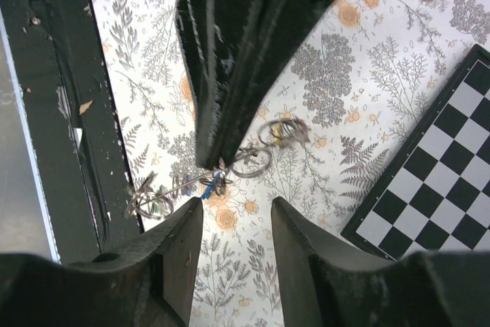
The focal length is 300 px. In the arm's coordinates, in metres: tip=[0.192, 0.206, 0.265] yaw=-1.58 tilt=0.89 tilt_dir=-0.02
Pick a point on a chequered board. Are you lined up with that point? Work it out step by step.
Chequered board: pixel (442, 204)
Where the gripper would land if it went straight down: (238, 183)
Gap right in the image: about 0.275 m
Gap up in the image: about -0.031 m
Image right, in the arm's axes = (cos(yaw), sin(yaw)) = (cos(-1.58), sin(-1.58)) = (-0.009, -1.000)
Image up, in the arm's axes = (-sin(yaw), cos(yaw)) = (1.000, -0.009)
Move = gap right * image right + gap up * image up = 0.275 * (-0.009, -1.000) + (-0.031) * (1.000, -0.009) = (-0.033, -0.275) m
New position = tip + move = (0.192, 0.206) + (-0.033, -0.275) = (0.159, -0.069) m
Length of the move = sqrt((-0.033)^2 + (-0.275)^2) = 0.277 m
Lined up (within 0.02 m)? 0.277 >= 0.02, so no
